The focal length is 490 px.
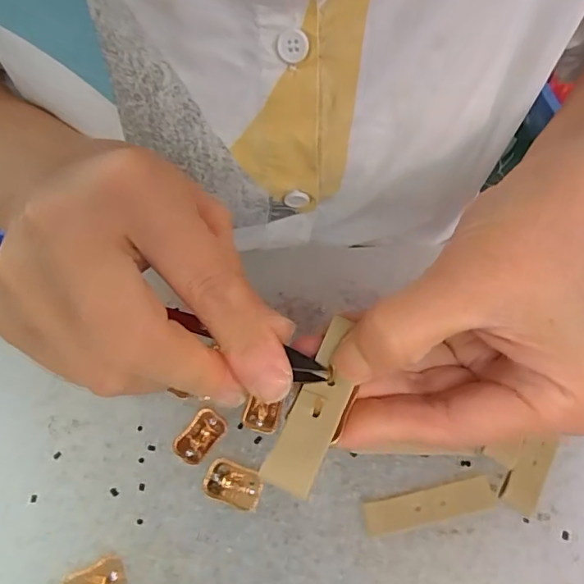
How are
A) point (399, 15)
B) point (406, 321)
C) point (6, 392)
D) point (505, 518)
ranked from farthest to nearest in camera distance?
1. point (6, 392)
2. point (505, 518)
3. point (399, 15)
4. point (406, 321)

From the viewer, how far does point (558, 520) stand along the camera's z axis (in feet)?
0.732

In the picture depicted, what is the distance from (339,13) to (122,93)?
0.096 m

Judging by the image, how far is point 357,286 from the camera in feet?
0.957

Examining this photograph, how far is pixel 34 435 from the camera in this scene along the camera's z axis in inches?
10.04

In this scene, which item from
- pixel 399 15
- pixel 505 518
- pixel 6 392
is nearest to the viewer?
pixel 399 15

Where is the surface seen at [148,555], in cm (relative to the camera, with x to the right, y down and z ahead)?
(-6.5, 12.1, 22.3)

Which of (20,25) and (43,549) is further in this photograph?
(43,549)

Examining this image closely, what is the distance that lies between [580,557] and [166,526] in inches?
7.33

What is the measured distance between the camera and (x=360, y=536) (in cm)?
22.4

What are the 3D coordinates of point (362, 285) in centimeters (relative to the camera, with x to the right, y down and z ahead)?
(4.2, -0.4, 29.1)

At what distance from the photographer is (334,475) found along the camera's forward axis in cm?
23.8

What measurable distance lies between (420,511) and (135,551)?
0.132 m

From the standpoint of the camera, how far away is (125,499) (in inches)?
9.33

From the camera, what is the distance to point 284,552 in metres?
0.223

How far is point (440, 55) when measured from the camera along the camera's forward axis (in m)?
0.195

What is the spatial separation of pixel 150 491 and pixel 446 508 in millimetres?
141

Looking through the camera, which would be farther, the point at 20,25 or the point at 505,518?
the point at 505,518

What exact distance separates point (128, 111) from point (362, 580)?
230mm

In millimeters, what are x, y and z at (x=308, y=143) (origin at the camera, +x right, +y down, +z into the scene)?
(7, -66, 218)

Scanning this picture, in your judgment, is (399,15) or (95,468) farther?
(95,468)

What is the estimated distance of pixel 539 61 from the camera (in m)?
0.217

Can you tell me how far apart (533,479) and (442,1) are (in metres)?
0.208
